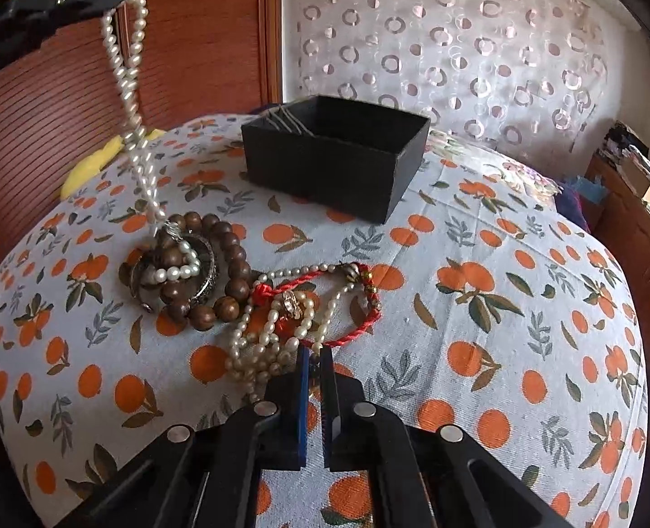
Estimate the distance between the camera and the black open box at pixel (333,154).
17.7 centimeters
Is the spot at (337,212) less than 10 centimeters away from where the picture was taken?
no
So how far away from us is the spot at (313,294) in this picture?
15.5 centimeters
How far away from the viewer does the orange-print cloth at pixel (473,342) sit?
13.5 centimeters
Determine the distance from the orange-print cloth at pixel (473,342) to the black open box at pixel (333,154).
14.5 centimeters
